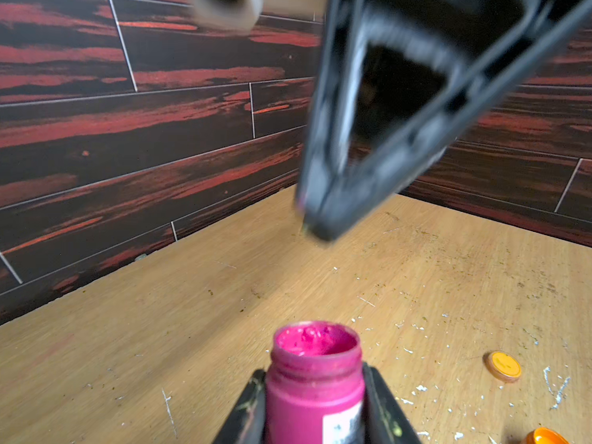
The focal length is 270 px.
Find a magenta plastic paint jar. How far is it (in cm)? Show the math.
Location: (315, 378)
Edge pixels: (266, 391), (364, 393)
Apparent size = √((364 − 266)² + (393 − 391)²) = 98 px
True size ≈ 2.8 cm
Distance = focal length × true size ÷ apparent size = 270 × 2.8 ÷ 98 = 7.7 cm
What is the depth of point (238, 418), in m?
0.071
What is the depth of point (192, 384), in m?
0.302
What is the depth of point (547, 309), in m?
0.394
